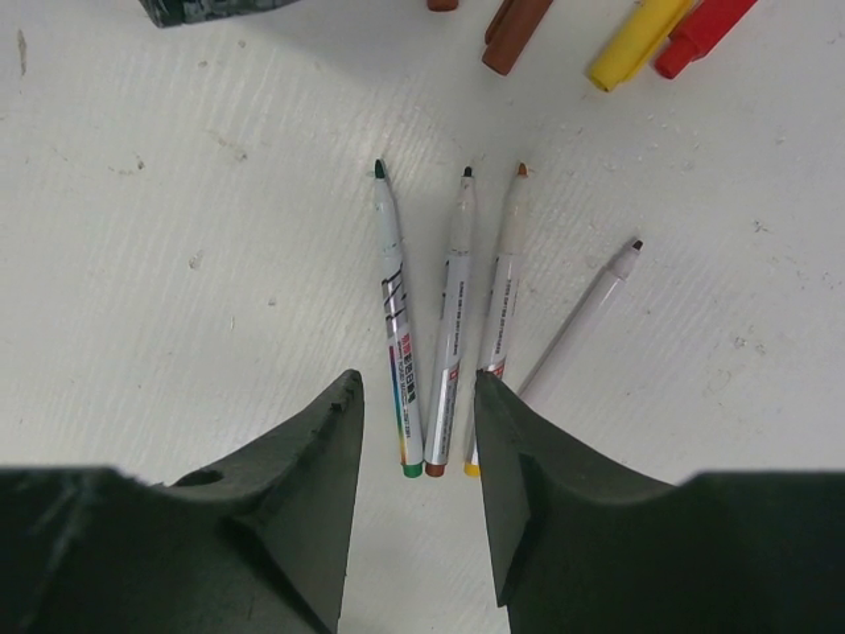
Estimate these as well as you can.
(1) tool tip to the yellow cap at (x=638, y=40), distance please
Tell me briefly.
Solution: 134 millimeters in a straight line.
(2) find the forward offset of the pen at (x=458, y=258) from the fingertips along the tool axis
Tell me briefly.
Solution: 65 millimeters or so.
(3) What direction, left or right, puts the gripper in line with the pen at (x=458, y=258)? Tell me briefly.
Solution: Going by the photo, right.
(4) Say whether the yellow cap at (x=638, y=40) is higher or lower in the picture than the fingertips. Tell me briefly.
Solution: The yellow cap at (x=638, y=40) is higher in the picture.
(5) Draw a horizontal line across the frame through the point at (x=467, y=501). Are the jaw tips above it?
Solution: Yes.
